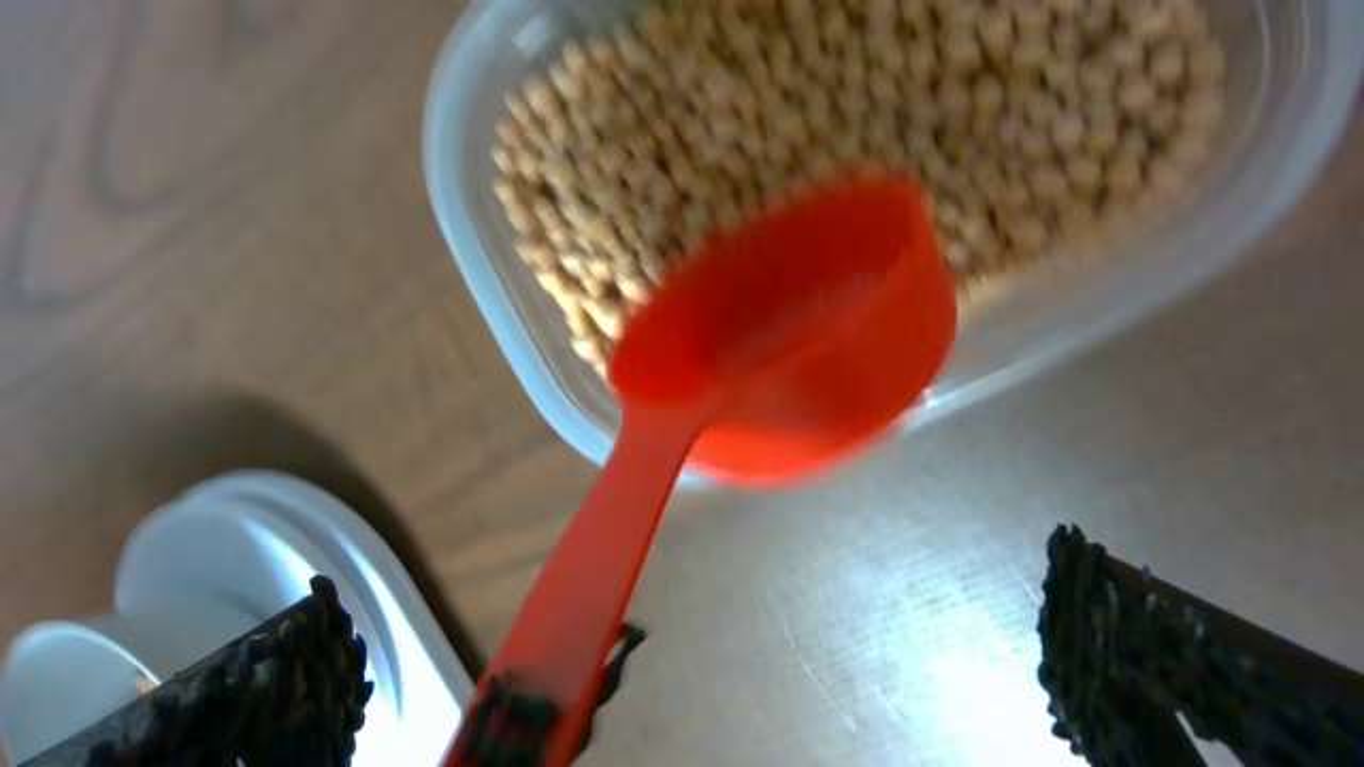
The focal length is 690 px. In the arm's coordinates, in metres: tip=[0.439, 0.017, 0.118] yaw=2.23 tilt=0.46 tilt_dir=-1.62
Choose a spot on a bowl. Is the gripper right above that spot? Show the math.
Bowl: pixel (1294, 52)
Where the gripper would land: (822, 440)
Offset right in the image ≈ 0.082 m
Offset up in the image ≈ 0.085 m
Image right, in the arm's axes = (cos(yaw), sin(yaw)) = (cos(2.23), sin(2.23)) = (-0.612, 0.790)
Image up, in the arm's axes = (-sin(yaw), cos(yaw)) = (-0.790, -0.612)
Move = offset right * image right + offset up * image up = 0.082 * (-0.612, 0.790) + 0.085 * (-0.790, -0.612) = (-0.117, 0.013) m
New position = tip + move = (0.439, 0.017) + (-0.117, 0.013) = (0.322, 0.030) m
Distance to move = sqrt((-0.117)^2 + 0.013^2) = 0.118 m
Lined up (within 0.02 m)? 0.118 >= 0.02, so no
